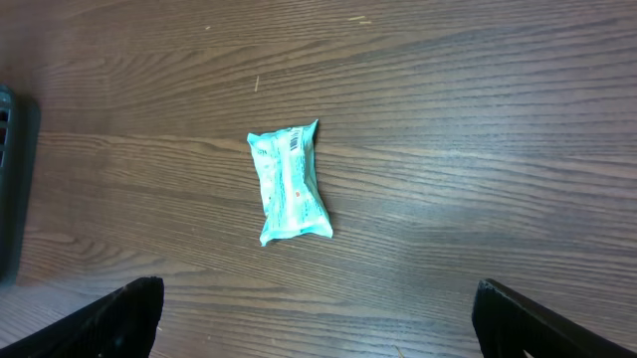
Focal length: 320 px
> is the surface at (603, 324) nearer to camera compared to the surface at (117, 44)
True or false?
true
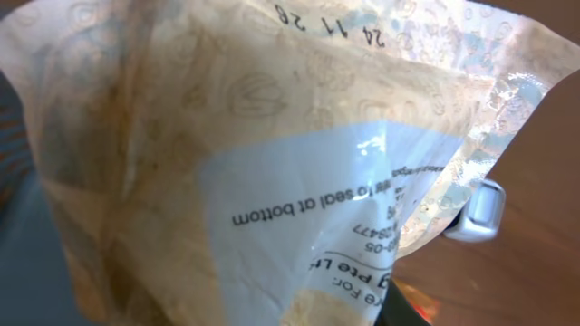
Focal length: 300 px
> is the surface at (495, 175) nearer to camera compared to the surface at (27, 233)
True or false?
false
